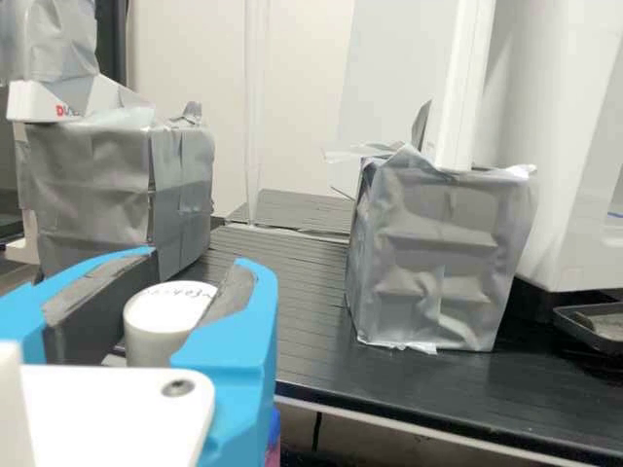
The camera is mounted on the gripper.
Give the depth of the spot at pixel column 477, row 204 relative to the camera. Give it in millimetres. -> 252 millimetres
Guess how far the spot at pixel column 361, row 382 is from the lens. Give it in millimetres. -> 233 millimetres
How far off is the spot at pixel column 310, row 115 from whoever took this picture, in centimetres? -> 106.3 centimetres
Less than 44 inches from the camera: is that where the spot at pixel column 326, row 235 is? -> yes
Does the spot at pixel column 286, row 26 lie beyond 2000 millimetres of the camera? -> no
